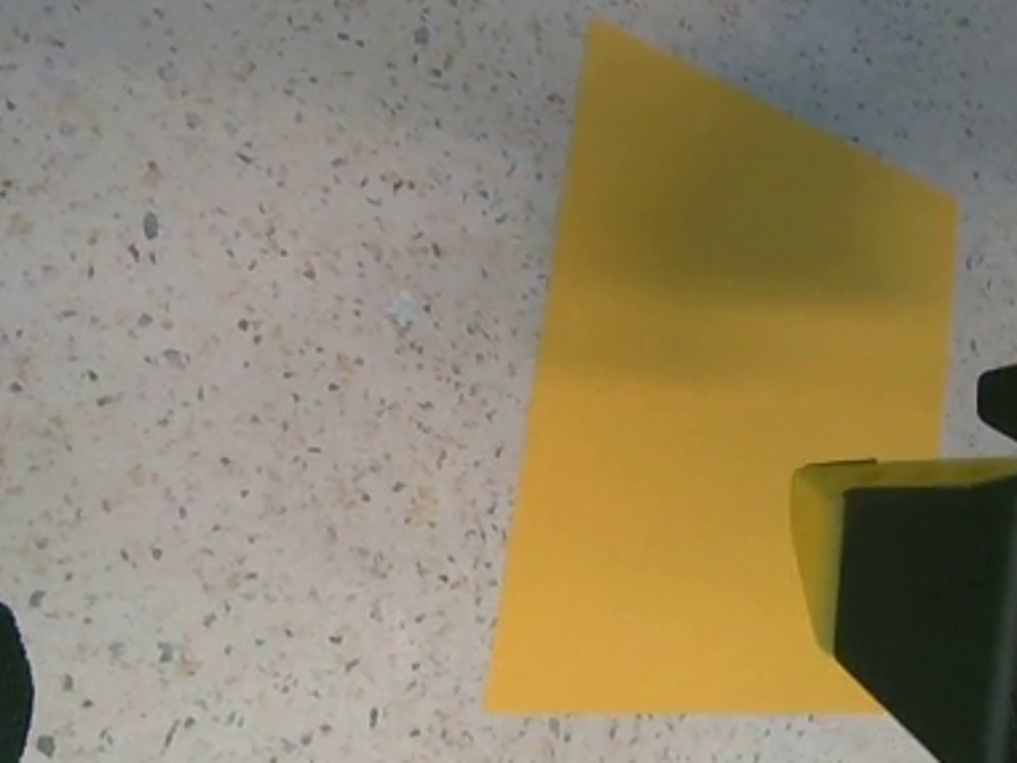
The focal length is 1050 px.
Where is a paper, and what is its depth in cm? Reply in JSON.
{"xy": [748, 327], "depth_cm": 32.8}
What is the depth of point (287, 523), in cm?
23.5
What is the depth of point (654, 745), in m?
0.29
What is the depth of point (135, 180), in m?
0.22
